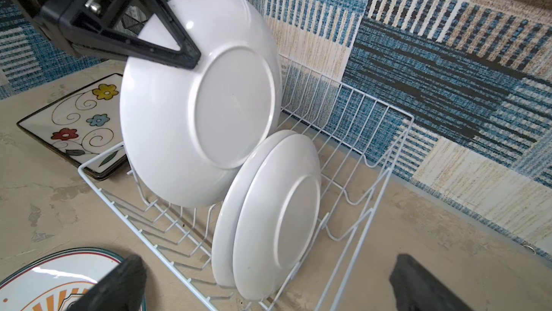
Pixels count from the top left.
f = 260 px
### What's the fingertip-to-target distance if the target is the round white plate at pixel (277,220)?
approx. 7.5 in

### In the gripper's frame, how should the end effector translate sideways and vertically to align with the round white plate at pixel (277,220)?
right 0.4 in; down 4.9 in

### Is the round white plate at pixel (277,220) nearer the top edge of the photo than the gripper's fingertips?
yes

